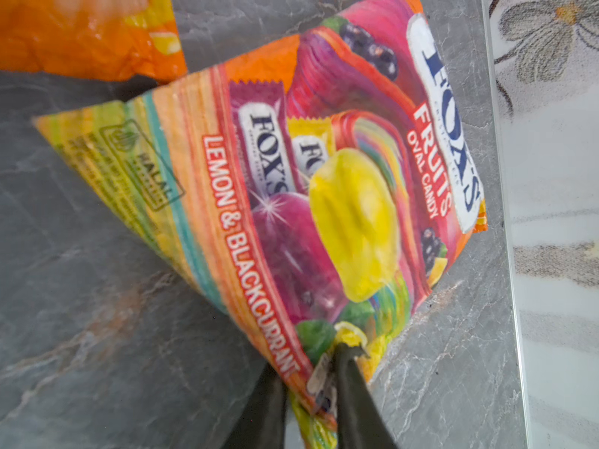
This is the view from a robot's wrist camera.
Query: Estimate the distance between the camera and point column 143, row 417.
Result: 83 mm
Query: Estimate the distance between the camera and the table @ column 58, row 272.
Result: 74 mm
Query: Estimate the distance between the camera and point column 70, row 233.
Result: 75 mm
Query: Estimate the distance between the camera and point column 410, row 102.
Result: 101 mm
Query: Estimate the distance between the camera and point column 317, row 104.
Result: 83 mm
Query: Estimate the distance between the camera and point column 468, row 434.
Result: 166 mm
